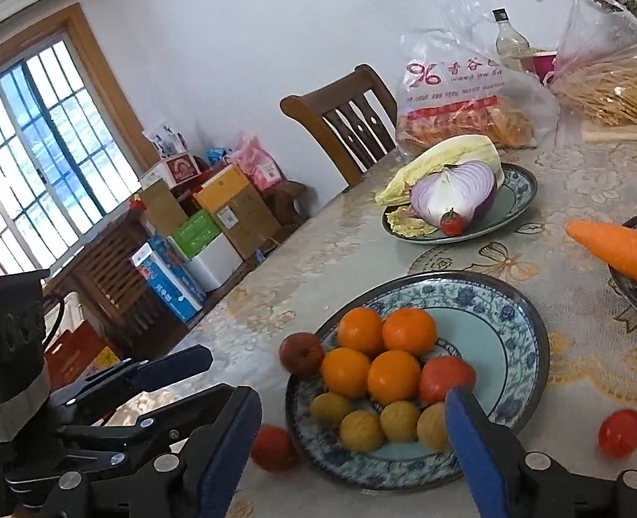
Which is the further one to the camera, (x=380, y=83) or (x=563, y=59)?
(x=380, y=83)

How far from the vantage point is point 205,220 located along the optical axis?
5.570 ft

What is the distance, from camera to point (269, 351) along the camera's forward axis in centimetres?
32.4

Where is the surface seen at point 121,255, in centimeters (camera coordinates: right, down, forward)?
(-111.9, -4.8, 179.4)

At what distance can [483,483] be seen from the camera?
65 millimetres

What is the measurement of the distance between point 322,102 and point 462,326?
736mm

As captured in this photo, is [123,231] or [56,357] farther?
[123,231]

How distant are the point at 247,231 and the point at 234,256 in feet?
0.468

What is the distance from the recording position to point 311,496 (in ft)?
0.583

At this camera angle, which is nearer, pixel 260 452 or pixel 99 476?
pixel 99 476

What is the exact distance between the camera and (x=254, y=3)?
122.5cm

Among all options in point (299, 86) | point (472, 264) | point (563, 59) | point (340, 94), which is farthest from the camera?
point (299, 86)

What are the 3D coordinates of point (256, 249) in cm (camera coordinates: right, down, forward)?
(-31.9, -5.3, 180.6)

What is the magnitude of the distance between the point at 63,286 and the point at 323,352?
75.89 inches

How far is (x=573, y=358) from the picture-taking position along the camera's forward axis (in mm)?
165

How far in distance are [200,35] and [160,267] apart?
1164 millimetres

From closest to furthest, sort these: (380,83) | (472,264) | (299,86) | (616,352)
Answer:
(616,352), (472,264), (380,83), (299,86)

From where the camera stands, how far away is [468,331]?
0.220 metres

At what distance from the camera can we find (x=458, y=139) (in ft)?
1.162

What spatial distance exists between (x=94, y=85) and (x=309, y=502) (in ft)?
8.171

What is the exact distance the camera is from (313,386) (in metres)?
0.241

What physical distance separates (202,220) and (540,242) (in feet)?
5.337

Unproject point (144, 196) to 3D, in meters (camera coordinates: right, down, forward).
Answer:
(-0.871, -0.329, 1.603)
